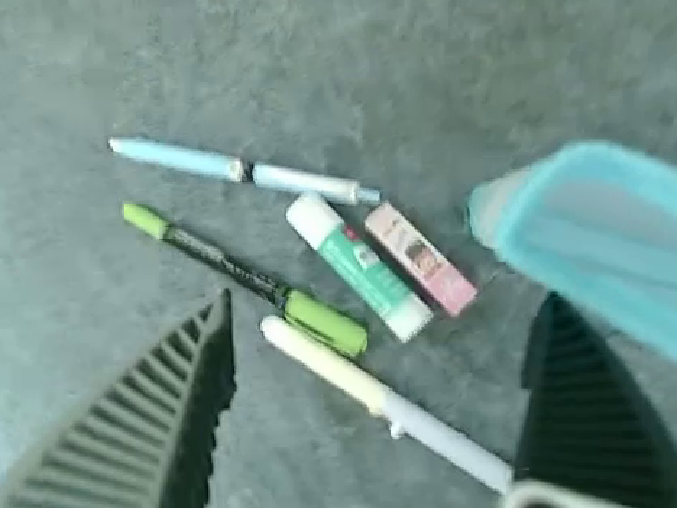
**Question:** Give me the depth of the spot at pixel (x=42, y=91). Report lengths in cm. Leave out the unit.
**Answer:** 35.2

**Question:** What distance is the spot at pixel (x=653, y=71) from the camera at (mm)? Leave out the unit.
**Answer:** 317

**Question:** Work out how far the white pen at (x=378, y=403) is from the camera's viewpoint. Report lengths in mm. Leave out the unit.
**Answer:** 300

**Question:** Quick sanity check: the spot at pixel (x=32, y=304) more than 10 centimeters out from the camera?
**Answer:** yes

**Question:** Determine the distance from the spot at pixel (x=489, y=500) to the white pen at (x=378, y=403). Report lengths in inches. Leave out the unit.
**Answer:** 2.4

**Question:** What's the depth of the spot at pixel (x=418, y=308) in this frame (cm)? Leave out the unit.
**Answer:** 29.9

